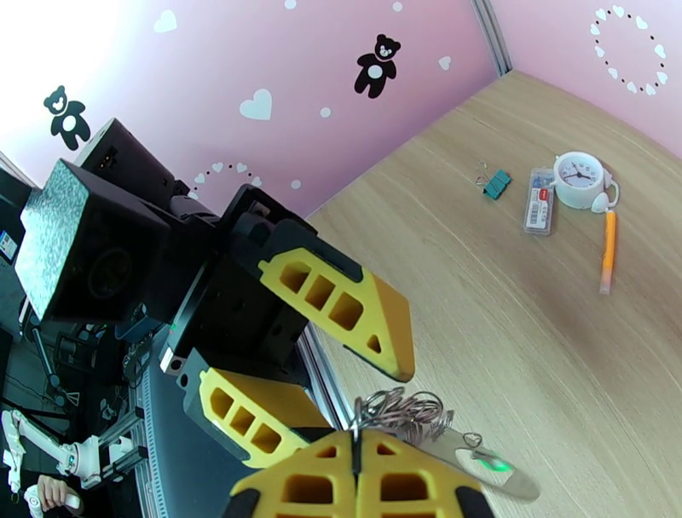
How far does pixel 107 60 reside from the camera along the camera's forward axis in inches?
17.58

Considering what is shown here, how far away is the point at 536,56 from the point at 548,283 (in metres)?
0.556

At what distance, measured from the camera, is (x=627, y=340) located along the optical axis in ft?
1.104

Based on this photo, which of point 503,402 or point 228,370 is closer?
point 228,370

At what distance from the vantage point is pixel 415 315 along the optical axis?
51.8cm

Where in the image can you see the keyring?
(401, 416)

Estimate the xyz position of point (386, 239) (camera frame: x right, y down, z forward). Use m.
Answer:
(0.056, -0.049, 0.623)

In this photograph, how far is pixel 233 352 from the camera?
15.7 cm

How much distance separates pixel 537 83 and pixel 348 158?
486 mm

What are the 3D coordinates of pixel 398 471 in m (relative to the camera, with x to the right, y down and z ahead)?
(0.010, 0.044, 0.068)

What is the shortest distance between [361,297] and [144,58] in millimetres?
669

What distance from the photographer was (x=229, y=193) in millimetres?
742

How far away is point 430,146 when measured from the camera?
2.281 feet

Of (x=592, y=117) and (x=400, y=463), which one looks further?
(x=592, y=117)

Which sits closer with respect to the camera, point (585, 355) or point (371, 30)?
point (585, 355)

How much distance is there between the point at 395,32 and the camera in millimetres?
641

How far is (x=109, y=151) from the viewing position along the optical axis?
0.458ft

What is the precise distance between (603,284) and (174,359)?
0.475 m

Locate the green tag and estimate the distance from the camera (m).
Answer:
(491, 464), 0.348 m
